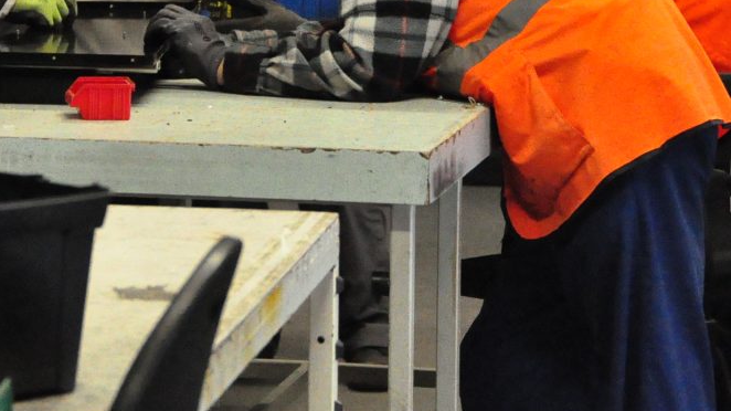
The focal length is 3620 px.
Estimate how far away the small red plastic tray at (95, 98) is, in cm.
484.0
